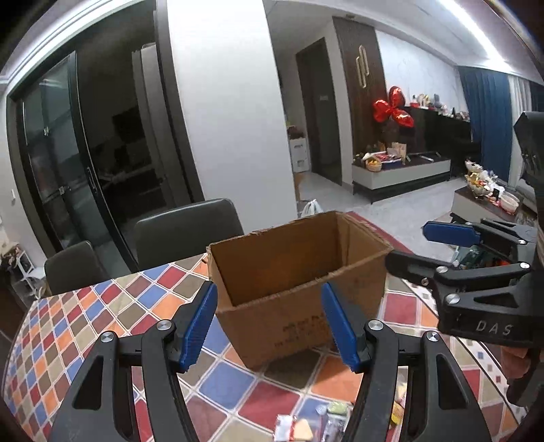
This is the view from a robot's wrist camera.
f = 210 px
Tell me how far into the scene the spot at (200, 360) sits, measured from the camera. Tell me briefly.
In this image, the depth of the spot at (200, 360) is roughly 29.2 centimetres.
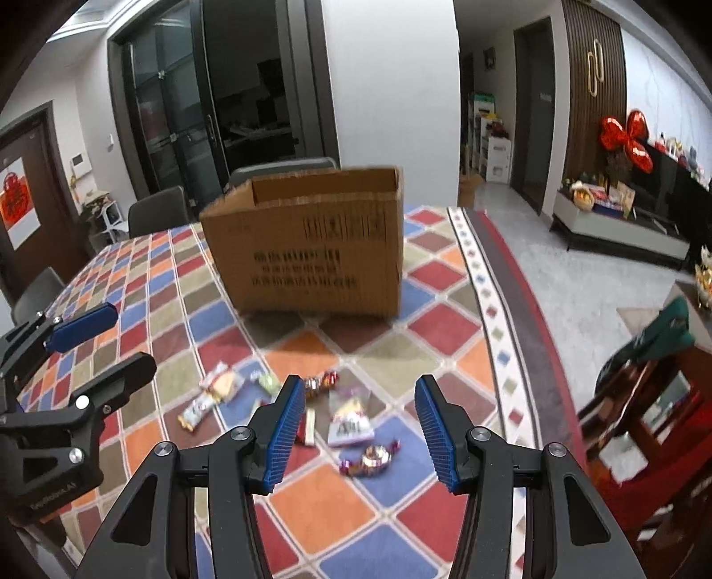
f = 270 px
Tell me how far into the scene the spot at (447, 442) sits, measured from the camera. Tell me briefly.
In this image, the depth of the spot at (447, 442) is roughly 7.5 centimetres.
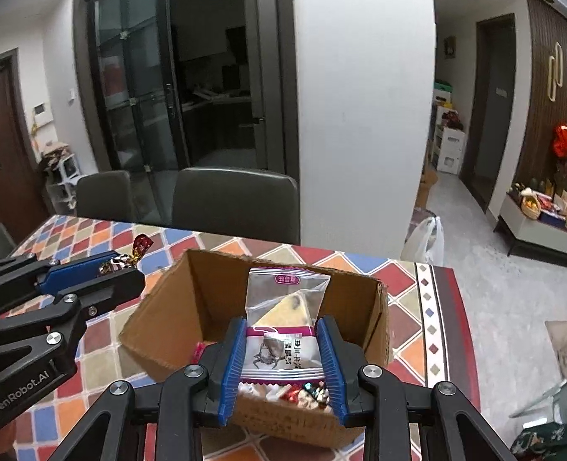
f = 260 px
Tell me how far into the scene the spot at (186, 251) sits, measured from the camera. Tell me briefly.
In this image, the depth of the spot at (186, 251) is roughly 29.6 centimetres.
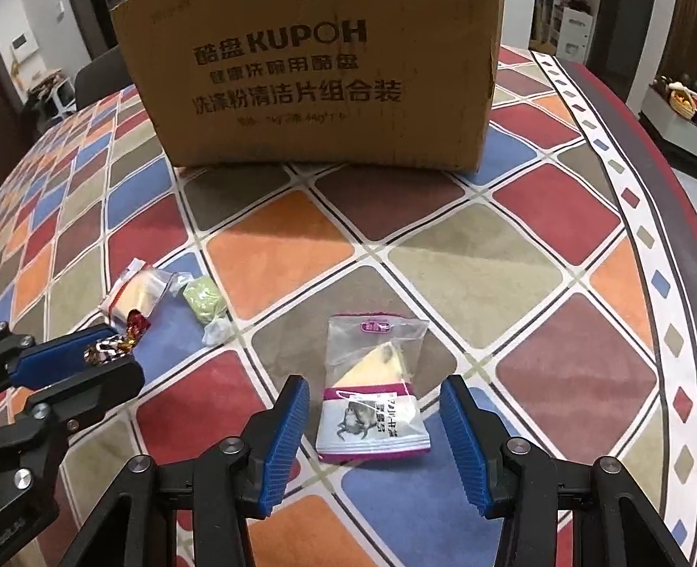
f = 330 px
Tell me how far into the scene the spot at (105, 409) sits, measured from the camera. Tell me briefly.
In this image, the depth of the spot at (105, 409) is roughly 9.0 centimetres.
